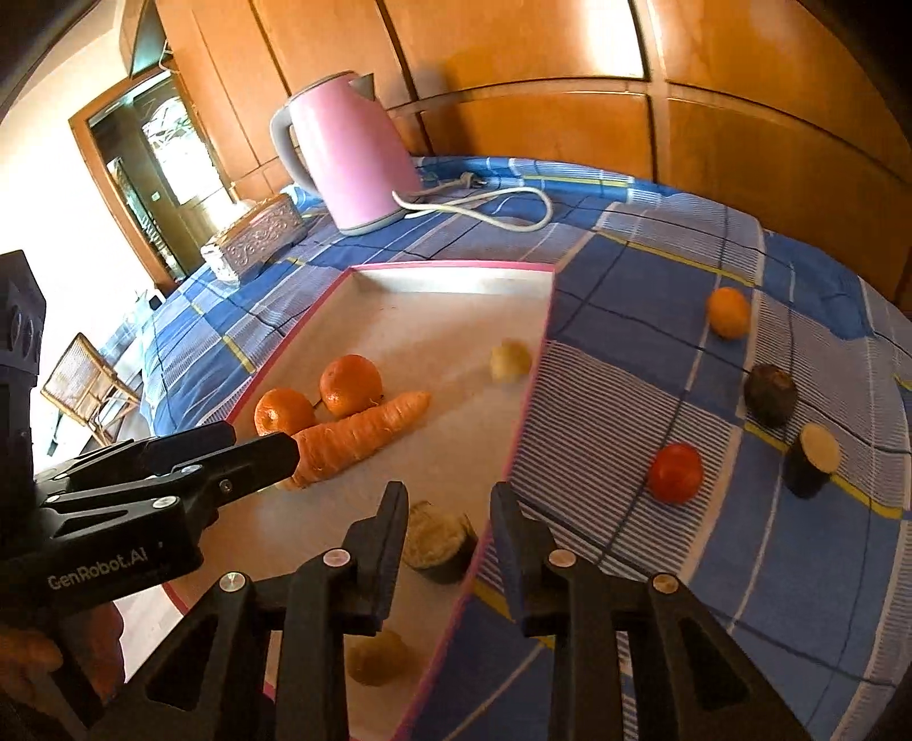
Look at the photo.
Input: Which way would a fan aimed from the carrot at the red tomato located at (x=677, y=472) push the air, left or right as seen by the camera?
Output: right
Input: If the gripper traveled in a straight line from the camera to each object, which trip would be shorter, the yellowish fruit located at (x=377, y=656) or the small tan fruit located at (x=509, y=359)?
Output: the yellowish fruit
Input: If this photo were flipped left-to-right, on which side would the red tomato located at (x=677, y=472) appear, left or right?
Output: left
Input: Does the carrot sit sideways between the small tan fruit located at (x=509, y=359) and the image's left edge?
Output: yes
Input: If the camera's view of one object were obstructed by the other after lining them up, which would be getting obstructed, the yellowish fruit located at (x=377, y=656) or the carrot?
Output: the carrot
